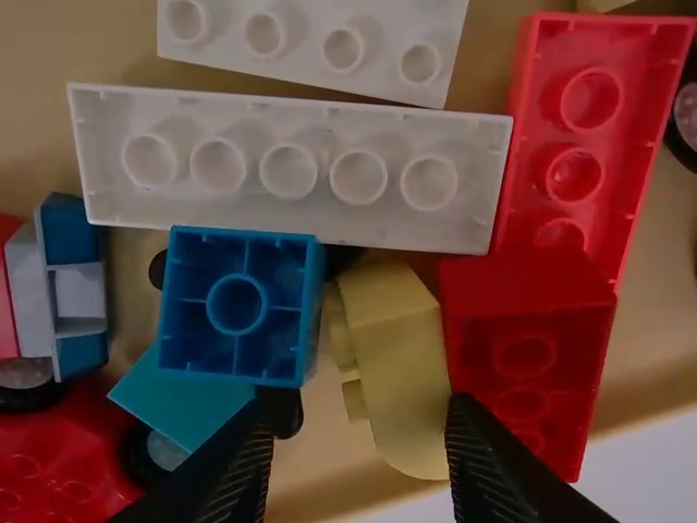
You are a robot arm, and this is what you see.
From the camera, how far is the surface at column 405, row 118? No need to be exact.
about 9 centimeters
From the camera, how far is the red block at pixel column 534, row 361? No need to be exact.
about 9 centimeters
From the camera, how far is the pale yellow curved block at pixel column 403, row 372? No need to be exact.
about 9 centimeters
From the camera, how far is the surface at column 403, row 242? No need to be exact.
about 10 centimeters
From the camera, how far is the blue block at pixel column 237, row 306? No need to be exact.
about 9 centimeters
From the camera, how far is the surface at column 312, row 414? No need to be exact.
about 13 centimeters
